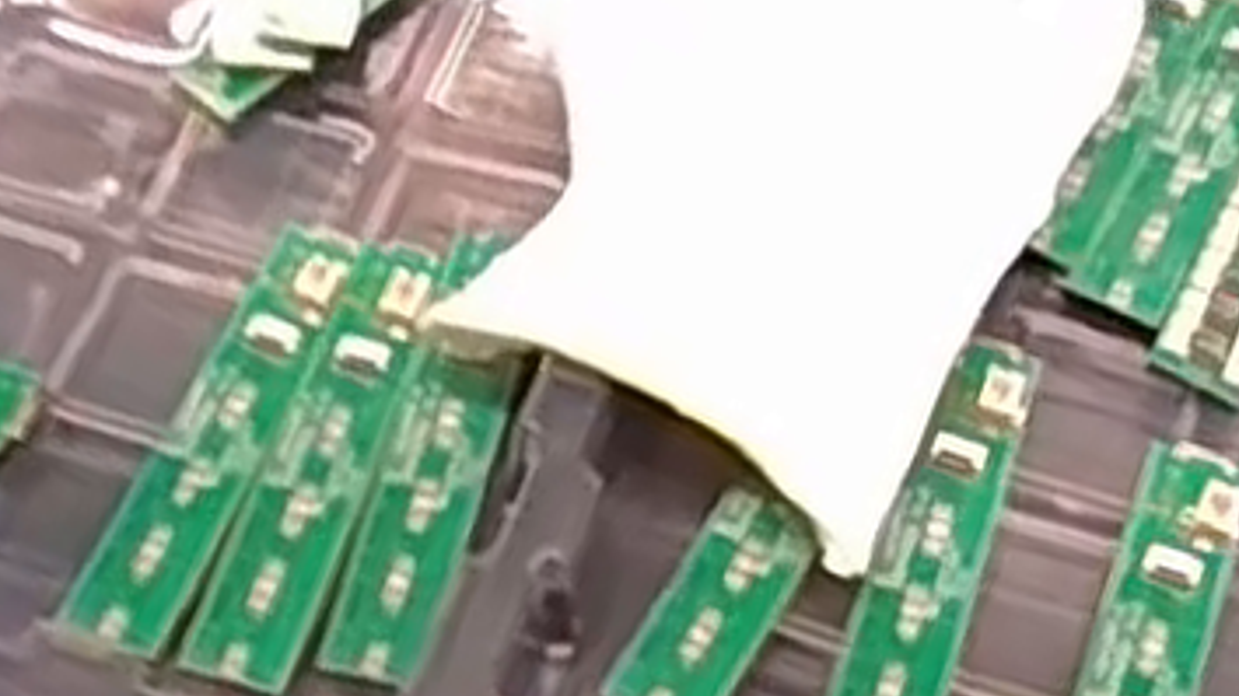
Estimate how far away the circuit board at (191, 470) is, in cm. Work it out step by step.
Opposite edges: (326, 230), (103, 648)
Physical size ≈ 7.7 cm
Size in pixels = √((326 - 103)² + (648 - 230)²) = 474 px
Focal length ≈ 2300 px
Depth = focal length · physical size / size in pixels = 2300 · 7.7 / 474 = 37.4 cm
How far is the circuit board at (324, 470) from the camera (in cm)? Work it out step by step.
Opposite edges: (422, 252), (226, 685)
Physical size ≈ 7.7 cm
Size in pixels = √((422 - 226)² + (685 - 252)²) = 475 px
Depth = focal length · physical size / size in pixels = 2300 · 7.7 / 475 = 37.3 cm
